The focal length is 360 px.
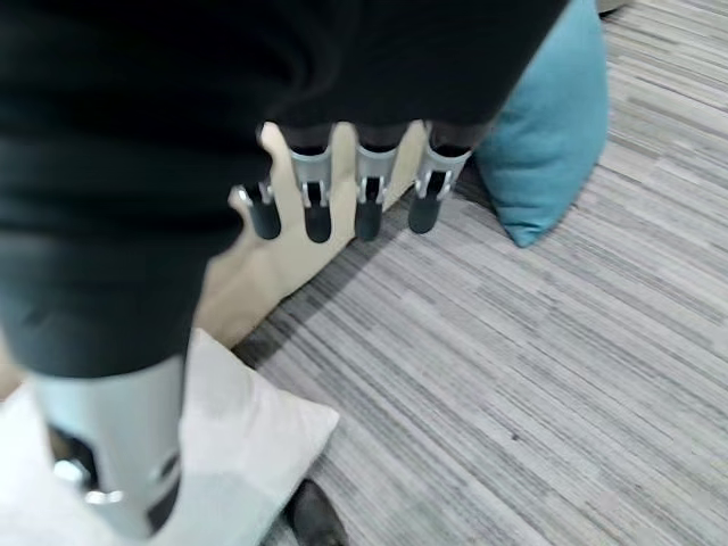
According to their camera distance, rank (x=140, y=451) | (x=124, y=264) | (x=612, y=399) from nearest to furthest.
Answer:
(x=124, y=264) → (x=140, y=451) → (x=612, y=399)

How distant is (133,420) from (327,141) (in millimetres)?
108

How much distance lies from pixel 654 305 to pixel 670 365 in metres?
0.107

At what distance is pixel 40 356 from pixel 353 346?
612 mm

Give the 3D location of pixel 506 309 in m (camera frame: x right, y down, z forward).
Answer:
(0.289, 0.035, 0.650)

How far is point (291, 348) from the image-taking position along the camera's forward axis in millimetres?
680

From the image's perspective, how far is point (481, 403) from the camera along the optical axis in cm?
58.1

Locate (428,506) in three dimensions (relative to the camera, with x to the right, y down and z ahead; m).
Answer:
(0.119, 0.317, 0.528)

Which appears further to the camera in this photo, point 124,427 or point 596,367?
point 596,367

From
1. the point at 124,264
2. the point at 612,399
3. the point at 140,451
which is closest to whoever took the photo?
the point at 124,264

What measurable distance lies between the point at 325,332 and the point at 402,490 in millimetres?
290

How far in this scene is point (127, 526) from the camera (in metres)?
0.092

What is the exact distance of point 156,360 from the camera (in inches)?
2.75

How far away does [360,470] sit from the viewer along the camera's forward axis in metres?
0.564

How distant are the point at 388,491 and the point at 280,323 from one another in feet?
1.143

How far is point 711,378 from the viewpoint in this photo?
0.546 meters

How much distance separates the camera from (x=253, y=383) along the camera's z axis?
473mm

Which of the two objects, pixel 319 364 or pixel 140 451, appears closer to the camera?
pixel 140 451

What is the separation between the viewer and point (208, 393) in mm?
412

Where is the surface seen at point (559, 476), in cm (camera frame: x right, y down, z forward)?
(30.5, 26.7, 51.8)

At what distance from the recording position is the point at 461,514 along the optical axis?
0.517 m

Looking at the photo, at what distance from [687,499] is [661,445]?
7.2cm

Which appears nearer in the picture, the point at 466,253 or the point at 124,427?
the point at 124,427
